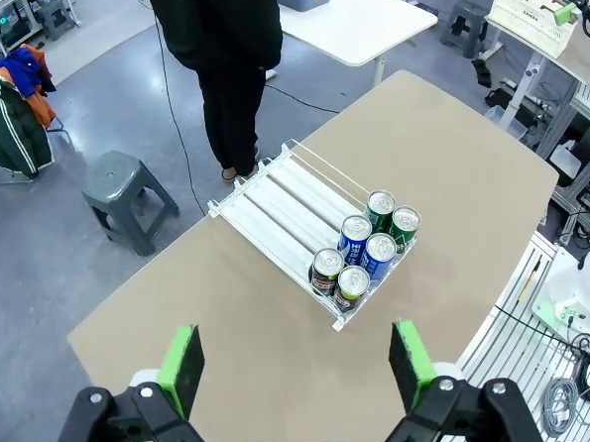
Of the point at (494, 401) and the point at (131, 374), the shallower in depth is the point at (494, 401).
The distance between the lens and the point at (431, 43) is 2.67 m.
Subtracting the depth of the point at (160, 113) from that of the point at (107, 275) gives -0.60 m.
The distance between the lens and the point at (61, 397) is 1.31 m.
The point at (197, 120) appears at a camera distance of 2.21 m.
